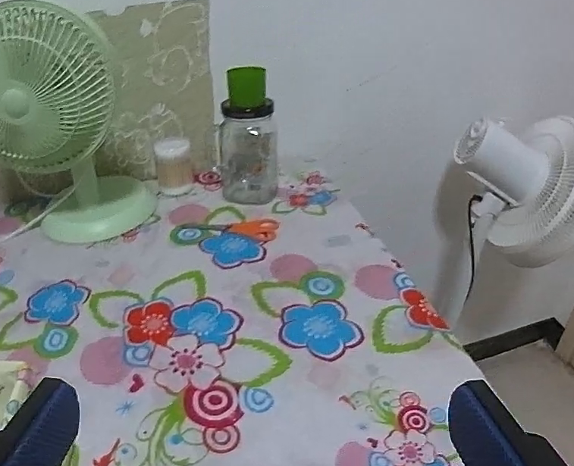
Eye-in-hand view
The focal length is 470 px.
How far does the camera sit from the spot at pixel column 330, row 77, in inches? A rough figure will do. 30 in
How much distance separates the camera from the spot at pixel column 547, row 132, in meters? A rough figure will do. 0.75 m
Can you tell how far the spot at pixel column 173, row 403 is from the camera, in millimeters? 367 mm
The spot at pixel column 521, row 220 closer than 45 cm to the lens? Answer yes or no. No
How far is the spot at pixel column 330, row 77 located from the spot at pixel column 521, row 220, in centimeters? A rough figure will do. 41 cm
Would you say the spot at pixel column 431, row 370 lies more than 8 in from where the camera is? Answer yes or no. Yes
